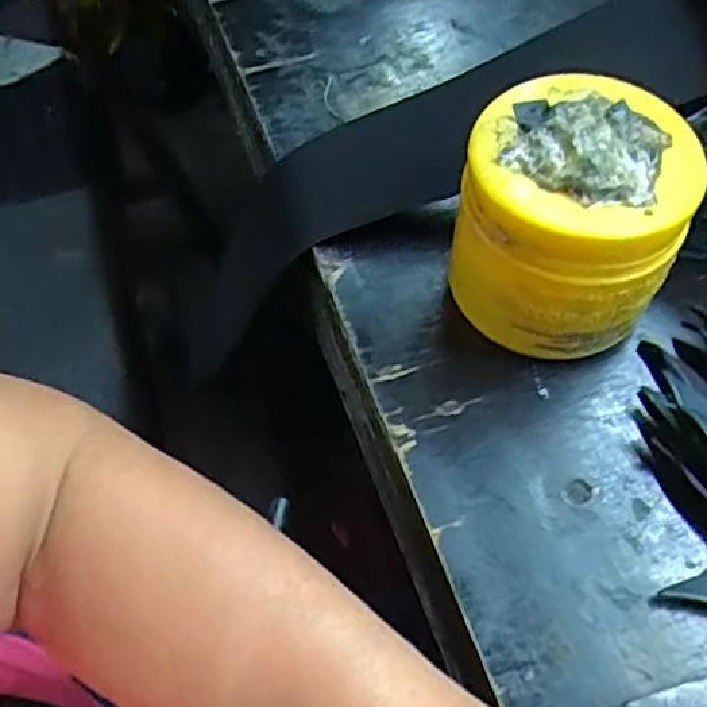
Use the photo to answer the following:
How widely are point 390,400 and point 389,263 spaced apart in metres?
0.08

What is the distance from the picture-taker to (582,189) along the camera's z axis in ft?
0.94

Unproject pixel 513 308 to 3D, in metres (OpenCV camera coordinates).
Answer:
(0.068, -0.019, 0.327)

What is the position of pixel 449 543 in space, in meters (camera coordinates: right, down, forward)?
(0.040, 0.079, 0.318)

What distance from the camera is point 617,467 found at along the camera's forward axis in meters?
0.33

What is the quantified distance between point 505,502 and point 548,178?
0.14 meters

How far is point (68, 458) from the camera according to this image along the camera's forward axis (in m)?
0.25

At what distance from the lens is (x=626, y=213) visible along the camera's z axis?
285 mm

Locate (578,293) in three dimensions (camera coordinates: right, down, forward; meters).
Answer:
(0.090, -0.024, 0.305)

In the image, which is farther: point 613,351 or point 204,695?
point 613,351

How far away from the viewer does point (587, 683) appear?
290 mm

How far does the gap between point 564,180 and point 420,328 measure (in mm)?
109

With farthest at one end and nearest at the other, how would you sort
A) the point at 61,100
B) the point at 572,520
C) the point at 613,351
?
1. the point at 61,100
2. the point at 613,351
3. the point at 572,520

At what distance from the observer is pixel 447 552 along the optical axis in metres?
0.32

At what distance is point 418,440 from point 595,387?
0.09 metres

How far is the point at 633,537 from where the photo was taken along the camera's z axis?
31.8 cm

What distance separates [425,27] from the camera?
47.9cm

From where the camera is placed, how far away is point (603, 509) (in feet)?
1.07

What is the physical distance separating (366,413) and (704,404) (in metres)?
0.15

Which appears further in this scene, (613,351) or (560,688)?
(613,351)

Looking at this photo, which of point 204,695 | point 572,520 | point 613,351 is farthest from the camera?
point 613,351

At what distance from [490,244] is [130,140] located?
2.760 feet

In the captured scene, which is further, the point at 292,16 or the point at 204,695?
the point at 292,16
